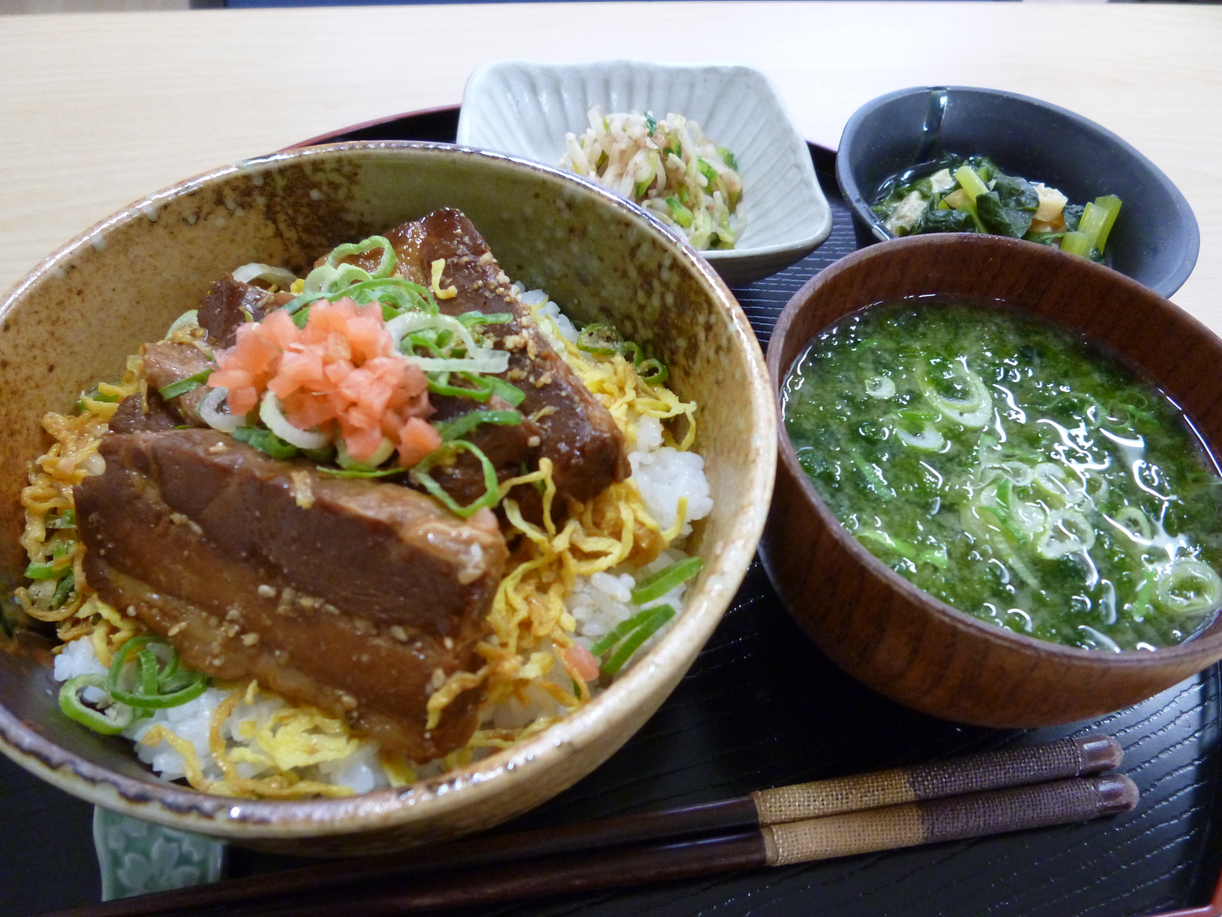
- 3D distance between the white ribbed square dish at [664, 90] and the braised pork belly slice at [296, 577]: 21.4 centimeters
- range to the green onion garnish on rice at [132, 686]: 15.2 centimeters
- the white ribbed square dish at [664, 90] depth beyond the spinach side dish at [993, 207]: 4.6 centimeters
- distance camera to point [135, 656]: 15.3 centimeters
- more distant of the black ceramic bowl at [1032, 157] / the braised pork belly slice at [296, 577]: The black ceramic bowl
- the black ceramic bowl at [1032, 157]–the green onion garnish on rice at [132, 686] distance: 27.3 centimeters
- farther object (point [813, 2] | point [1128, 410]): Point [813, 2]
